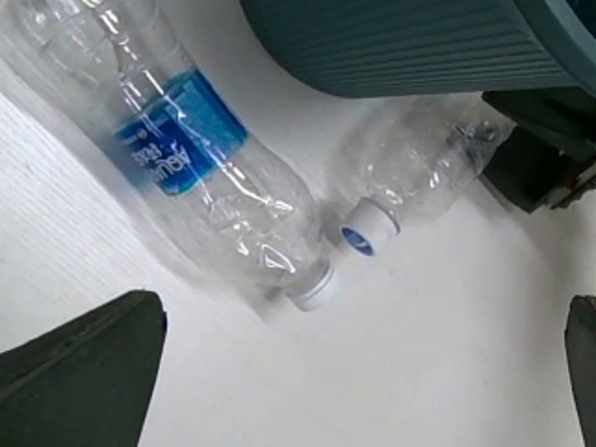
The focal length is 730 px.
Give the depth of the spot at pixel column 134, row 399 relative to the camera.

approximately 14cm

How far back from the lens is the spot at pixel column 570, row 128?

approximately 44cm

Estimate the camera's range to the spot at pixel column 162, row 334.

approximately 16cm

